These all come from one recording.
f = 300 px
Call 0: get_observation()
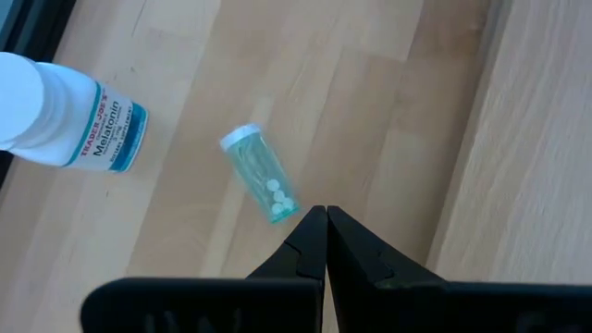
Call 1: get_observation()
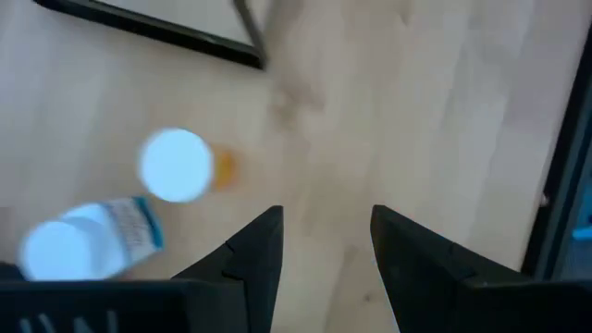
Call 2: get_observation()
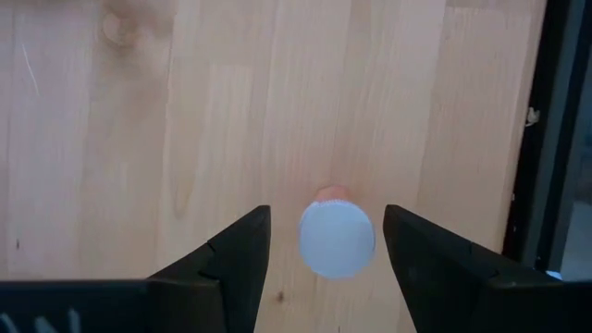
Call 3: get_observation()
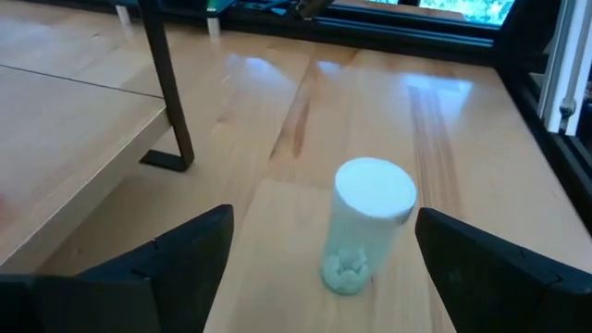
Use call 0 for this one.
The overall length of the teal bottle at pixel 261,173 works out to 6.6 centimeters.
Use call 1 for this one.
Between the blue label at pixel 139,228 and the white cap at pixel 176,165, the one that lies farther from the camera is the blue label.
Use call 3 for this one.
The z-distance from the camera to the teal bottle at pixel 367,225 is 9.4 centimeters.
